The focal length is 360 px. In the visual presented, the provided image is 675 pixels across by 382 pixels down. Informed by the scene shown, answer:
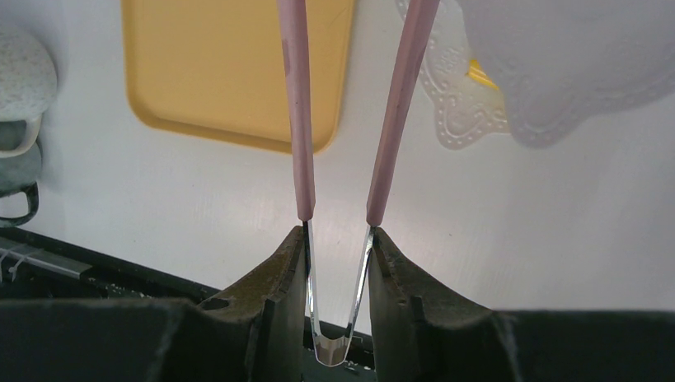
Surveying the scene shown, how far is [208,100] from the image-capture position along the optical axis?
35.1 centimetres

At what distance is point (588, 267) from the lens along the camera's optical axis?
1.022 ft

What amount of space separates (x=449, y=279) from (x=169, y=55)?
13.84 inches

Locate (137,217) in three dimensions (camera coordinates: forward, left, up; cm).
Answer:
(41.7, 23.5, -3.1)

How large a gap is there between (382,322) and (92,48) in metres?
0.422

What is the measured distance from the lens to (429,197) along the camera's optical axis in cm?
32.8

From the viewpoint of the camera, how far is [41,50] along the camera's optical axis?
36.2 centimetres

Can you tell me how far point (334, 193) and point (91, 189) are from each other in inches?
11.67

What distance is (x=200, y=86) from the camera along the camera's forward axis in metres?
0.349

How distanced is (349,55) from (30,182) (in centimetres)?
39.0

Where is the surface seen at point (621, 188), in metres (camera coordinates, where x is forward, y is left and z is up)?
(0.286, -0.235, 0.002)

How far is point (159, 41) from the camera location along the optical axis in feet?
1.135

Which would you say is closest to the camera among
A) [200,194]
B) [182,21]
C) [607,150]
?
[607,150]

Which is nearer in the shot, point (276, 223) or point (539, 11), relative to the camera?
point (539, 11)

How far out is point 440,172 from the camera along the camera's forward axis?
31.8 cm

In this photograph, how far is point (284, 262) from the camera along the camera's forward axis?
10.1cm

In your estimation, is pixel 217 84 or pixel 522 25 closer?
pixel 522 25
